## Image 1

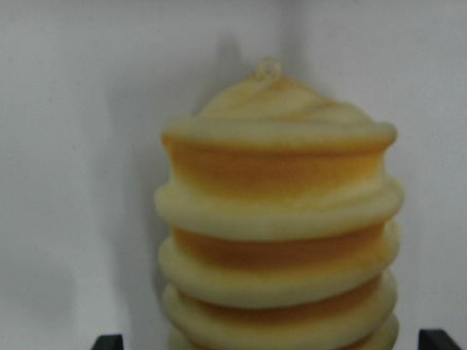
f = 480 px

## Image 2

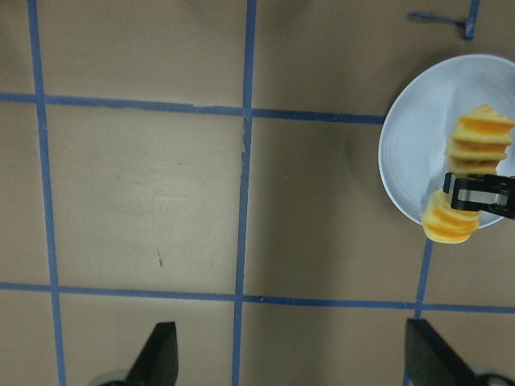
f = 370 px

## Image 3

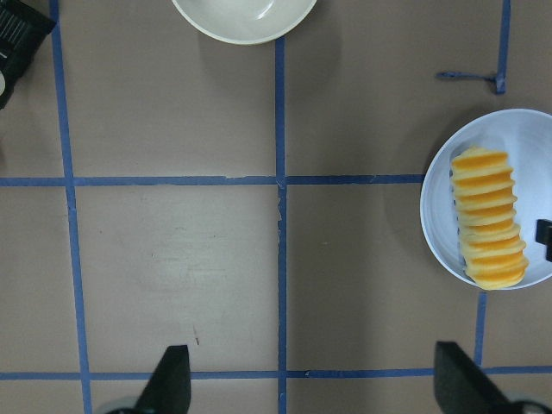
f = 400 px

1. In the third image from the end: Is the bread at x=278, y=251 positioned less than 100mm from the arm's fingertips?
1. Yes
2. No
1. Yes
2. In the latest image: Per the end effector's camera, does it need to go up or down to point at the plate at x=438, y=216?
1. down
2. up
2. up
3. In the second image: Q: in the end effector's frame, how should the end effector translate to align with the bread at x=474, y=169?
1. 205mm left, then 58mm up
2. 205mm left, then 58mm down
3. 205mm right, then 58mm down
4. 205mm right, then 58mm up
4. 205mm right, then 58mm up
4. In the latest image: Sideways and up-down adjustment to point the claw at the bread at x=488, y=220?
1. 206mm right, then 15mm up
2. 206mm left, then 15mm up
1. 206mm right, then 15mm up
